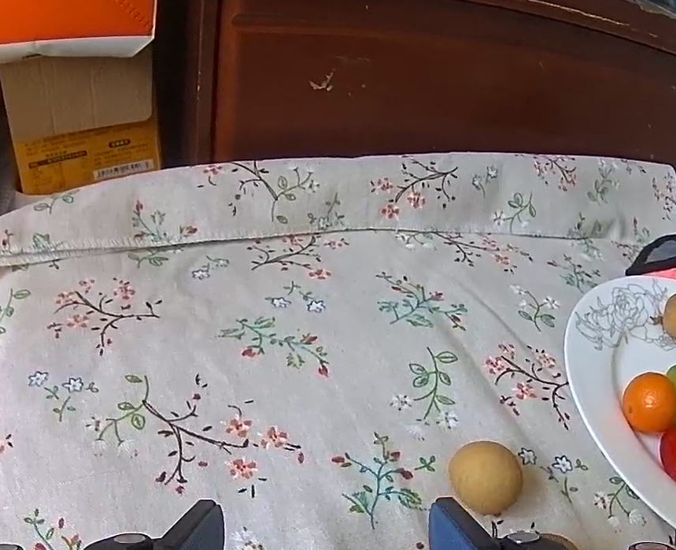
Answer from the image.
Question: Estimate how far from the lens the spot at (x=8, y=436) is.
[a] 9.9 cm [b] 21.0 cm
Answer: b

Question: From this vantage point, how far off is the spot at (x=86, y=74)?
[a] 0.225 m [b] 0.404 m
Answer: b

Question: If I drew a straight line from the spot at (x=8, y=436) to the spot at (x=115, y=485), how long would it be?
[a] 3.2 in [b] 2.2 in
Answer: b

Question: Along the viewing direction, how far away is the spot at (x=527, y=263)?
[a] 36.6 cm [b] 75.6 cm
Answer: a

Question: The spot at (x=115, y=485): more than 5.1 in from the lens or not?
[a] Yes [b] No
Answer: a

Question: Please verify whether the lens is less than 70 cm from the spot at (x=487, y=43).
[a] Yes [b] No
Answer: a

